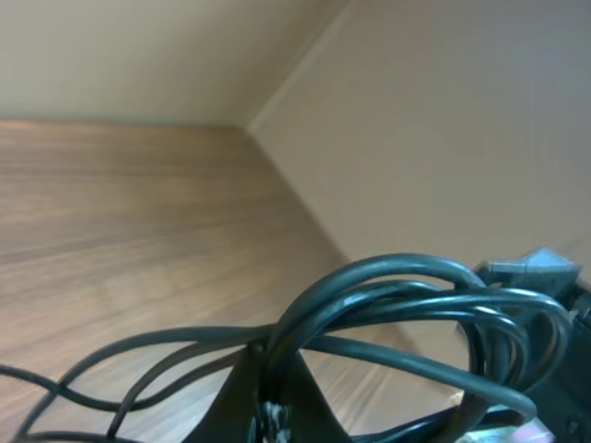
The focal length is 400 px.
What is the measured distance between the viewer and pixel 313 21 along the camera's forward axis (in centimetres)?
84.0

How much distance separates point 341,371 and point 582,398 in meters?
0.521

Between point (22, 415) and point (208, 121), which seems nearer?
point (22, 415)

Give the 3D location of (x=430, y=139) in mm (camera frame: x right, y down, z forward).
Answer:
(270, -165, 817)

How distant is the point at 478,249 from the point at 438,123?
26.0 cm

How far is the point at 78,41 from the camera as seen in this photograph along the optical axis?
21.15 inches

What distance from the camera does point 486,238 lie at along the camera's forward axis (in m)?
0.791

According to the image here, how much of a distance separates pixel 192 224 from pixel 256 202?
0.666 feet

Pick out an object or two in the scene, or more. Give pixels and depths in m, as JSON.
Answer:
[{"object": "beige wall", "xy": [472, 111], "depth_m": 0.771}]

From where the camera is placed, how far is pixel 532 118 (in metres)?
0.725

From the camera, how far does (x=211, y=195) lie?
75.3cm

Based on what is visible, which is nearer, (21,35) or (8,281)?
(8,281)

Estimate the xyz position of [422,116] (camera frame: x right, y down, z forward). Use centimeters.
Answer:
(25.6, -21.2, 81.7)

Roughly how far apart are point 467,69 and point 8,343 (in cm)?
82.8

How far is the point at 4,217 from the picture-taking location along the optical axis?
17.93 inches

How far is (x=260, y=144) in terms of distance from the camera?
3.346 feet

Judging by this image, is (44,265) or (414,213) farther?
(414,213)

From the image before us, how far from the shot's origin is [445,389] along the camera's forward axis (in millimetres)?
864
